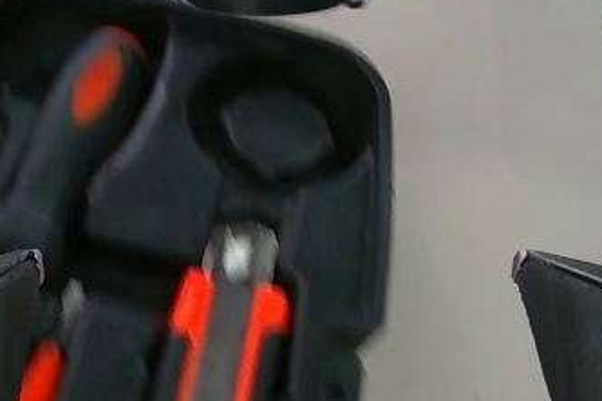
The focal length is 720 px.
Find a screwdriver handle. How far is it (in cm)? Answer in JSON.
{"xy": [93, 100], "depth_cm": 21.6}
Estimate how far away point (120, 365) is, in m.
0.176
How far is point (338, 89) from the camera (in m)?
0.234
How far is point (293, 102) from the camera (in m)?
0.235
